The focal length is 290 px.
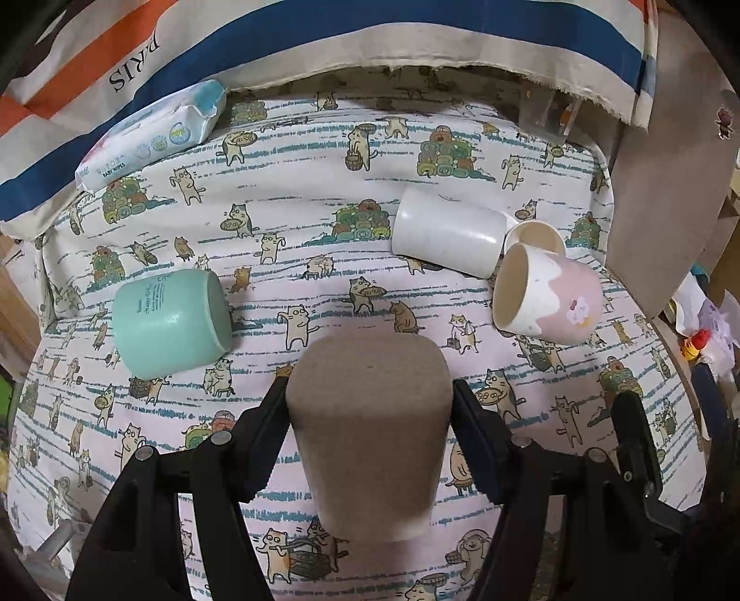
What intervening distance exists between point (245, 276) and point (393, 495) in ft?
0.936

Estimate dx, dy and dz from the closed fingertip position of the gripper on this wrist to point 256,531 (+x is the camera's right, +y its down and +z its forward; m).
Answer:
(-0.078, 0.122, 0.012)

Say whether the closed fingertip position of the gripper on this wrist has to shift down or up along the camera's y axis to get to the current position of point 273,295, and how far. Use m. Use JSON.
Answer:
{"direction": "up", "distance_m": 0.049}

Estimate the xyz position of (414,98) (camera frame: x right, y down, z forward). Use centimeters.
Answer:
(6.2, -28.6, 30.5)

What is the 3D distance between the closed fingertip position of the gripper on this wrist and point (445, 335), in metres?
0.146

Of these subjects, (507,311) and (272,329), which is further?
(272,329)

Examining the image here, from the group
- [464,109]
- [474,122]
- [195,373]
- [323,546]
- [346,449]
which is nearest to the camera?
[346,449]

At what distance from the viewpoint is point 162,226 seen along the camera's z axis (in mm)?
275

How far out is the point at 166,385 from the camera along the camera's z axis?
0.216 m

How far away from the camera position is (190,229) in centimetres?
29.4

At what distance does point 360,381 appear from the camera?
4.04 inches

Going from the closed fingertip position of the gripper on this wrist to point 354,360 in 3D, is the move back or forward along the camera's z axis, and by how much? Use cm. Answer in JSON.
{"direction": "back", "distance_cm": 1.8}

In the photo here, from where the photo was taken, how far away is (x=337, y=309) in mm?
277

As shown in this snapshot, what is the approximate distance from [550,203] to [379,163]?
10.59 inches

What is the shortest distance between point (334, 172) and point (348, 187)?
0.085 ft

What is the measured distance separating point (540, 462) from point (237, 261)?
35.7 centimetres

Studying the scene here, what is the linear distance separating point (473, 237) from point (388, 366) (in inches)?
8.12

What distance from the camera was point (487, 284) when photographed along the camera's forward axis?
301mm

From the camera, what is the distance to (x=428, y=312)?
0.904 feet

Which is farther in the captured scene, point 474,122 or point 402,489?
point 474,122

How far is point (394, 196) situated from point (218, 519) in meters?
0.335

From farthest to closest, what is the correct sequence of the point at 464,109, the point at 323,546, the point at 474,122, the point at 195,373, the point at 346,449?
1. the point at 464,109
2. the point at 474,122
3. the point at 195,373
4. the point at 323,546
5. the point at 346,449

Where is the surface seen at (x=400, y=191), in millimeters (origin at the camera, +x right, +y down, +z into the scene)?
(38, -139, 314)

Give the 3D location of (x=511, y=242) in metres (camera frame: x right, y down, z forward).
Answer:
(0.163, -0.076, 0.291)

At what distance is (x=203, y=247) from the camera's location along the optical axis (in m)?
0.320

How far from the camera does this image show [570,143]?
0.281m

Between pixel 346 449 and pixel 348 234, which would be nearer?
pixel 346 449
